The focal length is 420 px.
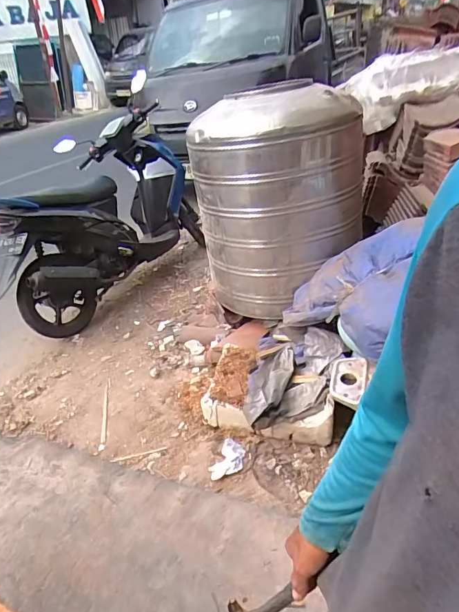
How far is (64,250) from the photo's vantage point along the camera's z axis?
2401 mm

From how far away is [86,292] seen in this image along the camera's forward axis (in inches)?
99.27

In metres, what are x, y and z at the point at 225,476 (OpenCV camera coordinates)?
(-0.018, 0.635, 1.579)

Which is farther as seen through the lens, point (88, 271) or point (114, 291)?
point (114, 291)

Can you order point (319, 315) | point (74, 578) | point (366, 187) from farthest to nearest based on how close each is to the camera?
point (366, 187)
point (319, 315)
point (74, 578)

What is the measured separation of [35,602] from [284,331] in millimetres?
1370

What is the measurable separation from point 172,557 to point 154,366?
998 millimetres

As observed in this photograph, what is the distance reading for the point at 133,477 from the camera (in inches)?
62.87

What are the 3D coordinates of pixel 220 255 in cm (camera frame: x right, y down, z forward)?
(-4.9, -25.9, 215.6)

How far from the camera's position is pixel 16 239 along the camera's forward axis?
2.146 m

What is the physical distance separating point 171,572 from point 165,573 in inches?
0.84

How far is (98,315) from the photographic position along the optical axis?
2.694 metres

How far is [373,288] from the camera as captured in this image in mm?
1549

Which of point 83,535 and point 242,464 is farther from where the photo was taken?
point 242,464

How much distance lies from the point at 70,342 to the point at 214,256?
995 mm

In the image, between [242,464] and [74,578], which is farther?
[242,464]

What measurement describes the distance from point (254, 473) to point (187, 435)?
1.117 feet

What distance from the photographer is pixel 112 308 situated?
276.6 centimetres

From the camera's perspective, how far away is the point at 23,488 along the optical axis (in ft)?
5.212

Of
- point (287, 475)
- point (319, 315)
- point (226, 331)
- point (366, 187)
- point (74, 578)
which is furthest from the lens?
point (366, 187)

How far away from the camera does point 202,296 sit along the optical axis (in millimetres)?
2751

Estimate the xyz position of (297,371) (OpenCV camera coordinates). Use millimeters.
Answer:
(286, 278, 1804)

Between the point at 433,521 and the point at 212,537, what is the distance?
4.185 feet
